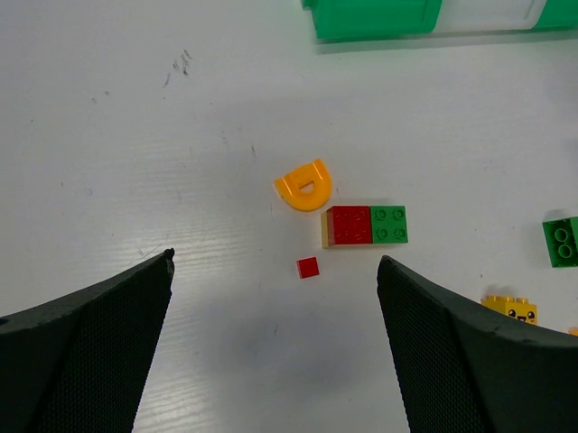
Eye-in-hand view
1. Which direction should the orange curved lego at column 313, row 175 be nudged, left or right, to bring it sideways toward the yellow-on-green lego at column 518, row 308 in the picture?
right
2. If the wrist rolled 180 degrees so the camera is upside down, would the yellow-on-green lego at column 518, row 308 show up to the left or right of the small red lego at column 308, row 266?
left
